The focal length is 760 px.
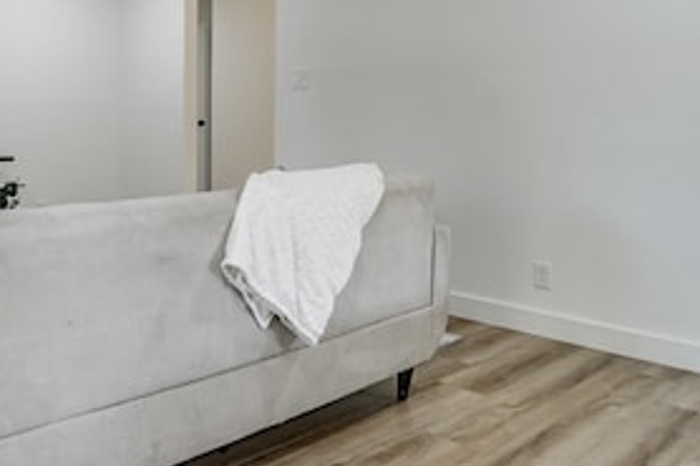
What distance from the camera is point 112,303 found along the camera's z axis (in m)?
1.84

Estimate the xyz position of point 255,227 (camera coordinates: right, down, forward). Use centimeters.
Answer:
(-27, -2, 213)

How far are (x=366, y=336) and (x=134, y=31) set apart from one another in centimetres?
411

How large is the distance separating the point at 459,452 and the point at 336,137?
2466 millimetres

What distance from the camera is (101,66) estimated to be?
584 cm

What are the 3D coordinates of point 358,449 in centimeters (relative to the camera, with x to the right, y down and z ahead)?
(0, 67, 260)

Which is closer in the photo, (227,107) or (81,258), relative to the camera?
(81,258)

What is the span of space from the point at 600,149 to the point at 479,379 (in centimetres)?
122

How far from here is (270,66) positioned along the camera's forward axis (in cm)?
597

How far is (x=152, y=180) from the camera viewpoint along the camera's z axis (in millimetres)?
5948

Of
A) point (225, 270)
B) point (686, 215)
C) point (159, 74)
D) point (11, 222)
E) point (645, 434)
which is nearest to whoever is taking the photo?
point (11, 222)

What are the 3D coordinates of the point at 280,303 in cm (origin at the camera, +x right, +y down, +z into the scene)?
(-21, 19, 221)

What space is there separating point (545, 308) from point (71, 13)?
13.1 ft

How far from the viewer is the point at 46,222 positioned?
1691 mm

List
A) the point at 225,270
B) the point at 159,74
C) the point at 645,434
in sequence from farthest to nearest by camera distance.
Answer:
1. the point at 159,74
2. the point at 645,434
3. the point at 225,270

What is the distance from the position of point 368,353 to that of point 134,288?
1.05 metres

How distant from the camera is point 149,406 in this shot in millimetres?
1971

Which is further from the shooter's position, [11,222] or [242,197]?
[242,197]

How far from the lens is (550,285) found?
13.1 ft

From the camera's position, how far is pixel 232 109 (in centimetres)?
614

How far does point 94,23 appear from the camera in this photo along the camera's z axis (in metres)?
5.74

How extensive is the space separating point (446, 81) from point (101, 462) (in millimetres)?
2899

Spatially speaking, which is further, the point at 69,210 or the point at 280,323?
the point at 280,323
